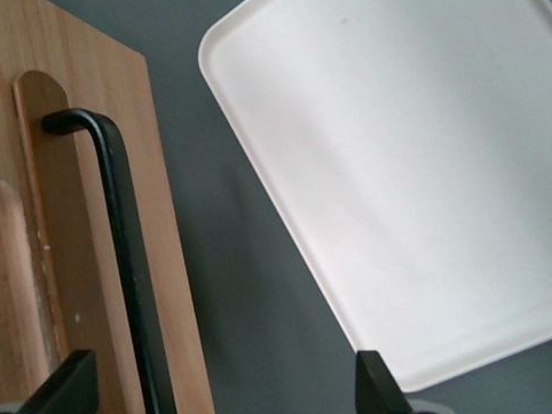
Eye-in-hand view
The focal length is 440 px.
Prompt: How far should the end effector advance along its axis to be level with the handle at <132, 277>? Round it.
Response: 2 cm

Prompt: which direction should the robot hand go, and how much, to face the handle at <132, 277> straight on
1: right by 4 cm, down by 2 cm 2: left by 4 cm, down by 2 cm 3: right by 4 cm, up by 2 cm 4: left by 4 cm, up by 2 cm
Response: 4

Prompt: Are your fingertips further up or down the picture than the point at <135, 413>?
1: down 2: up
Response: 2

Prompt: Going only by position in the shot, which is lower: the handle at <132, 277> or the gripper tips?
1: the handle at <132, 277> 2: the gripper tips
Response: 2

